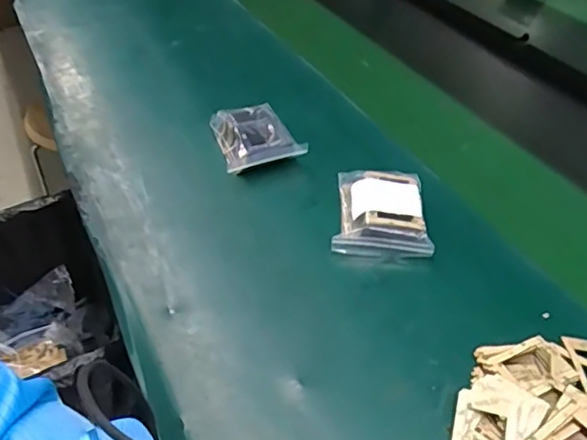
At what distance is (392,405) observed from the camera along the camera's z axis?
404 millimetres

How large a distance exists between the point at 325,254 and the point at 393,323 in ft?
0.292

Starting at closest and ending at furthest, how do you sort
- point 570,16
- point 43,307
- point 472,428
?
point 472,428, point 43,307, point 570,16

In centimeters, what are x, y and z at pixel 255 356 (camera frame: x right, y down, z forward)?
(-3.0, 10.7, 43.6)

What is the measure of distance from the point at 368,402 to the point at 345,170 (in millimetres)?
261

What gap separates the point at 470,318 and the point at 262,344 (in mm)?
174

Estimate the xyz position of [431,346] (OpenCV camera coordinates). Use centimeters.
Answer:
(11.0, 10.1, 44.4)

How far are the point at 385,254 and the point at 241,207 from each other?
0.153 meters

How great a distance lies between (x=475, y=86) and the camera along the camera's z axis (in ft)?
3.468

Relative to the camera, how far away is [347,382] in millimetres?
415

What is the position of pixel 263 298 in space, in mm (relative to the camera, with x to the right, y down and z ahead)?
(-26, 67, 476)

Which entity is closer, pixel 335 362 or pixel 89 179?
pixel 335 362

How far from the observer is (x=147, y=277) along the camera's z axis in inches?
19.67

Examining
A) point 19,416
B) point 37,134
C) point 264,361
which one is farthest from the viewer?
point 37,134

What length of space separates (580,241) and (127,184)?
50.9cm

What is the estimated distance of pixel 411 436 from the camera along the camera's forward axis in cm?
39.0

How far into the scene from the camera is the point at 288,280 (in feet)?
1.595

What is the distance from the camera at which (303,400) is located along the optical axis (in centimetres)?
40.8

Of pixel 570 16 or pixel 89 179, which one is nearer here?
pixel 89 179

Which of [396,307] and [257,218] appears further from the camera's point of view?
[257,218]

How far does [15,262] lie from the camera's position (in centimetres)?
80.9

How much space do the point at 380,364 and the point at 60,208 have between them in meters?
0.552

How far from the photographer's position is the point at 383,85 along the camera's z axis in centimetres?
68.2
